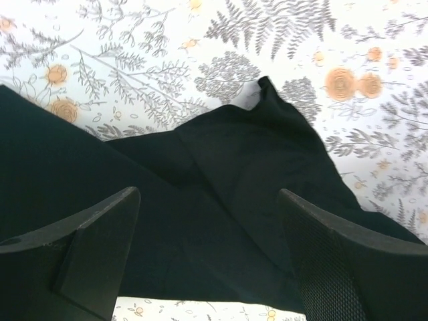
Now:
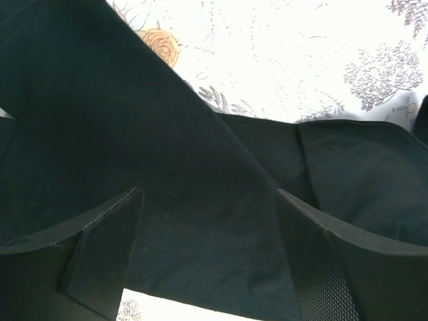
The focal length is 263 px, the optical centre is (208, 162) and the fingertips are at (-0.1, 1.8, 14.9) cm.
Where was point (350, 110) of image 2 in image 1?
[213, 107]
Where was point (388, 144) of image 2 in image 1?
[250, 121]
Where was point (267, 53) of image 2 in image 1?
[134, 91]
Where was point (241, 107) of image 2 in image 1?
[130, 131]
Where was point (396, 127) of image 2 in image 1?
[255, 108]
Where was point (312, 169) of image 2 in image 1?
[197, 158]
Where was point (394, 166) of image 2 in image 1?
[259, 136]
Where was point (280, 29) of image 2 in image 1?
[137, 74]
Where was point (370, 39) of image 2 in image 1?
[204, 58]
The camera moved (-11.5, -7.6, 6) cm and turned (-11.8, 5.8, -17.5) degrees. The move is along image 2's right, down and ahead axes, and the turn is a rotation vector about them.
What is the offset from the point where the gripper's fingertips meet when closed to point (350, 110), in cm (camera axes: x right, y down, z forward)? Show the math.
Same point in image 1: (213, 107)
Lens distortion: small
With the camera's turn undone = (213, 107) rotated by (11.8, -5.8, 17.5) degrees = (212, 48)
Parallax in x = 212 - 350 = -138 px
Pixels from centre = 212 - 208 = 4 px
Depth = (focal length * move right - pixels from centre * move ahead) / parallax = (263 * (-11.5) - 4 * 6) / (-138) = (-3024.5 - 24) / (-138) = -3048.5 / (-138) = 22.1 cm
Right of the camera = (x - centre x) * depth / focal length = (350 - 208) * 22.1 / 263 = 11.9 cm
Down from the camera = (y - centre y) * depth / focal length = (110 - 162) * 22.1 / 263 = -4.4 cm
From the fingertips = (right, down, depth) - fingertips = (11.9, -4.4, 22.1) - (-0.1, 1.8, 14.9) = (12.0, -6.2, 7.2) cm
If I closed now, would that point be between the fingertips? no
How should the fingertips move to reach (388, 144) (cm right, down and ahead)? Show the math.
Same point in image 1: (250, 121)
Lens distortion: small
With the camera's turn undone = (250, 121) rotated by (11.8, -5.8, 17.5) degrees = (244, 76)
Parallax in x = 244 - 388 = -144 px
Pixels from centre = 244 - 208 = 36 px
Depth = (focal length * move right - pixels from centre * move ahead) / parallax = (263 * (-11.5) - 36 * 6) / (-144) = (-3024.5 - 216) / (-144) = -3240.5 / (-144) = 22.5 cm
Right of the camera ≈ 15.6 cm
Down from the camera ≈ -1.6 cm
From the fingertips = (right, down, depth) - fingertips = (15.6, -1.6, 22.5) - (-0.1, 1.8, 14.9) = (15.7, -3.4, 7.6) cm
If I closed now, would that point be between the fingertips? no
